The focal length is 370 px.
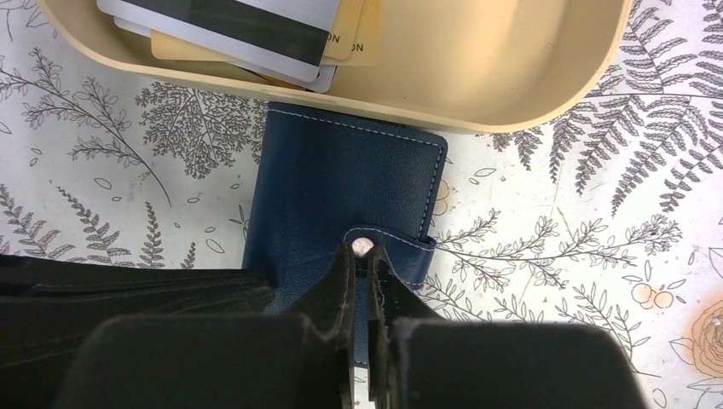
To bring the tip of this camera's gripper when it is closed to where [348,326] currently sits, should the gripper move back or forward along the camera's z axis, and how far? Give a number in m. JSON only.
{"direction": "back", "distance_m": 0.076}

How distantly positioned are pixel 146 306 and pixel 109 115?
0.347 ft

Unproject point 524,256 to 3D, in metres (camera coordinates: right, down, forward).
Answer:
(0.072, 0.021, 0.166)

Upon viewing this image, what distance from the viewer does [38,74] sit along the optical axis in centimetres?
16.3

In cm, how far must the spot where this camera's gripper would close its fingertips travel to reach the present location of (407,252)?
1.8

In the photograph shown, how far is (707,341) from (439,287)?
4.93 inches

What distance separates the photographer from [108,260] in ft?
0.58

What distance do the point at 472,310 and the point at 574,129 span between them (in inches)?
3.60

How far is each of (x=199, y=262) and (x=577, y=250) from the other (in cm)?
17.4

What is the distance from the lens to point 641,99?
152 mm

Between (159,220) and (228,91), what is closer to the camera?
(228,91)

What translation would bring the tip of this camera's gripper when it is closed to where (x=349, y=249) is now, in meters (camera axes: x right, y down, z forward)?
(-0.005, -0.003, -0.009)

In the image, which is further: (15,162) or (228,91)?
(15,162)

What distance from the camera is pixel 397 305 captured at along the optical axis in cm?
8.6

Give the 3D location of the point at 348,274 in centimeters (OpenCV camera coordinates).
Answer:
(-0.5, 1.9, 10.9)

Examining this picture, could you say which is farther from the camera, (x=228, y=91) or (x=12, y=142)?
(x=12, y=142)

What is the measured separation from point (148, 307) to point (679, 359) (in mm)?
222

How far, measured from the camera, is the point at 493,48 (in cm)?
14.9

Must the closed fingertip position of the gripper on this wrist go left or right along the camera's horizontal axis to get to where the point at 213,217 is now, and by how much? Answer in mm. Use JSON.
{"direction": "left", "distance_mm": 69}

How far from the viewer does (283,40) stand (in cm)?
13.1

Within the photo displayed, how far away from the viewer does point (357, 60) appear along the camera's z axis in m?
0.13

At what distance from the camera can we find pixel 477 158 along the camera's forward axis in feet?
0.52

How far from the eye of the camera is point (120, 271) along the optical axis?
0.11 meters

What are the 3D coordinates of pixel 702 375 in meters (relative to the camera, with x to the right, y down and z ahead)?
(0.158, 0.078, 0.171)

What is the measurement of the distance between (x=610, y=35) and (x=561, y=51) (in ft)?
0.10
